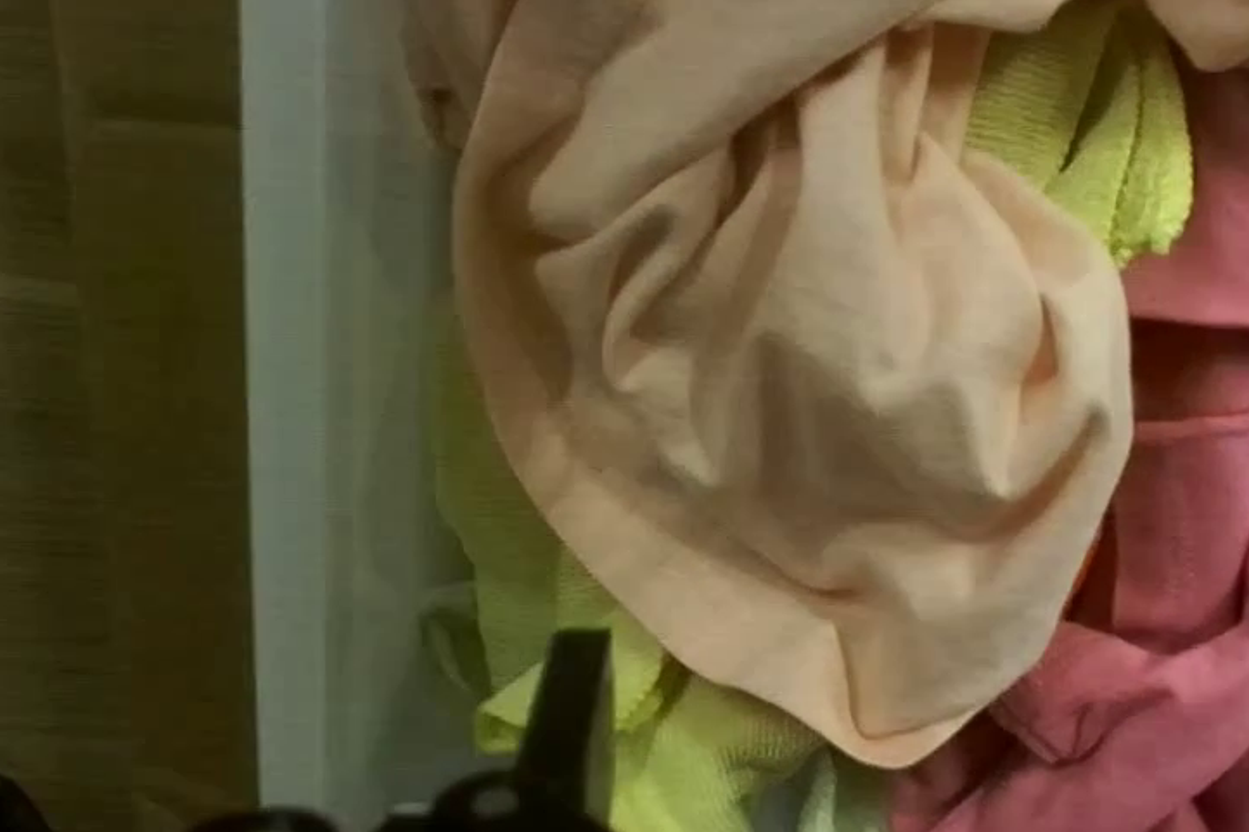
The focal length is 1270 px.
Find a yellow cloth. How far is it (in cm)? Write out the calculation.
Location: (1078, 116)
Endpoints: (1005, 165), (1181, 104)
Size in pixels = √((1181 − 1005)² + (165 − 104)²) = 186 px
True size ≈ 3.6 cm
Distance from the camera = focal length × true size / size in pixels = 1270 × 3.6 / 186 = 24.6 cm
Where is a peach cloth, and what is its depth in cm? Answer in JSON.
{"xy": [793, 315], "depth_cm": 22.6}
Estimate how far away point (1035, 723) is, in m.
0.264
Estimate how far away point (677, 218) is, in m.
0.236
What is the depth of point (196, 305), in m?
0.321
